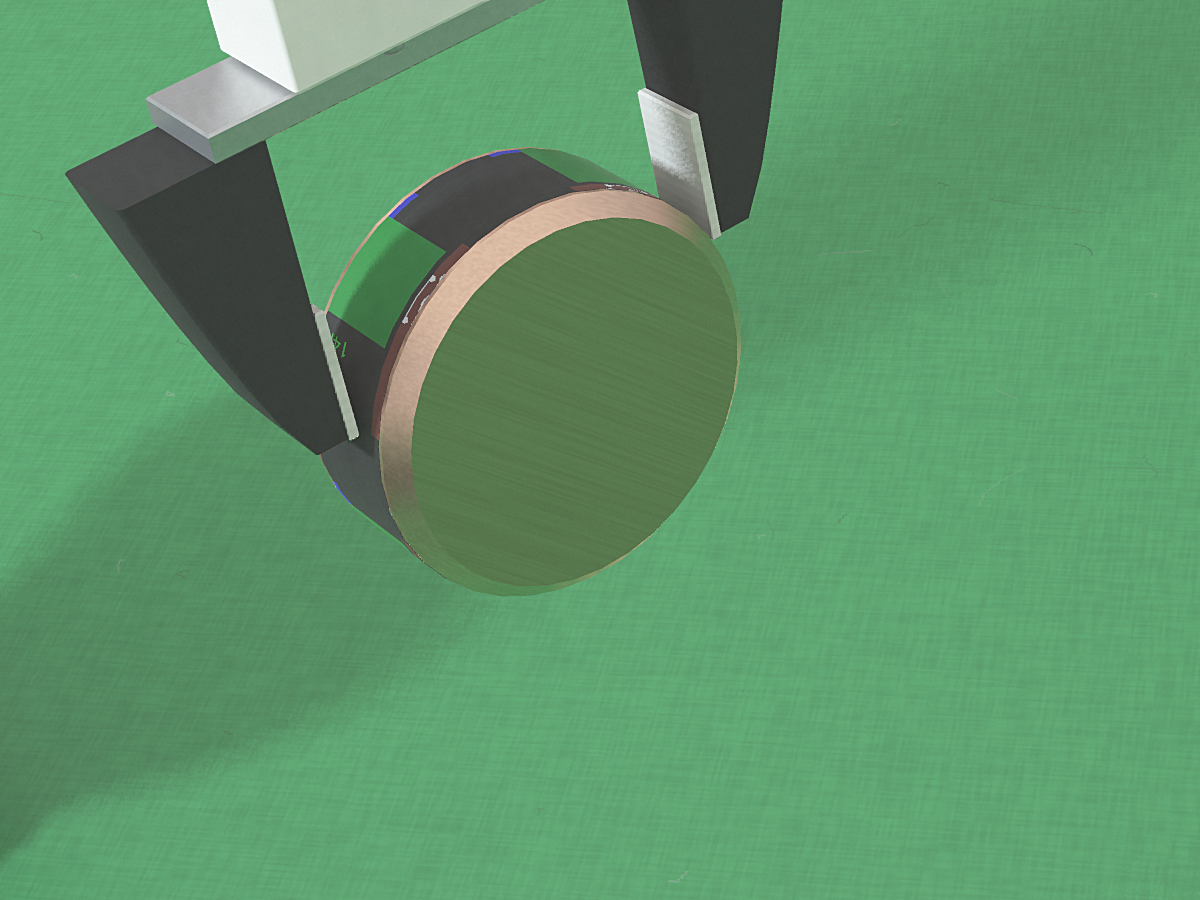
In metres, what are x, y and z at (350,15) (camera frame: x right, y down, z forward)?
(-0.043, -0.076, 0.533)

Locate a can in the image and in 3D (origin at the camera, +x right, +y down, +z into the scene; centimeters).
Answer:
[530, 369], at (-1.3, -1.5, 58.3)

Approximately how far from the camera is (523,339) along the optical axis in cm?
57.9

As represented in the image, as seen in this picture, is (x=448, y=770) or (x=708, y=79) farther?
(x=448, y=770)

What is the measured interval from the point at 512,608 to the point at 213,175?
0.355 m

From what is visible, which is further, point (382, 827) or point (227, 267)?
point (382, 827)

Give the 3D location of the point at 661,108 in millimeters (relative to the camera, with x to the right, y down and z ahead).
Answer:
(12, -67, 601)

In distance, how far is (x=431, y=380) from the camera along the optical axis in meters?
0.570

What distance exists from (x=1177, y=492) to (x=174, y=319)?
39.8cm

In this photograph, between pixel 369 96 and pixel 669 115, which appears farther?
pixel 369 96

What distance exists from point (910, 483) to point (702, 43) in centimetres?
32.7

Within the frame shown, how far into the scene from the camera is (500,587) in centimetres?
60.2

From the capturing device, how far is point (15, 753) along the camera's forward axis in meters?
0.851

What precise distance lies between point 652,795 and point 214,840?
0.384 ft

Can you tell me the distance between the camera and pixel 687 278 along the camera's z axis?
0.597 meters

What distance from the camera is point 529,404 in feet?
1.923

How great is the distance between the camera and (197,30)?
1179mm

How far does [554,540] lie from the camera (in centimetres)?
60.3
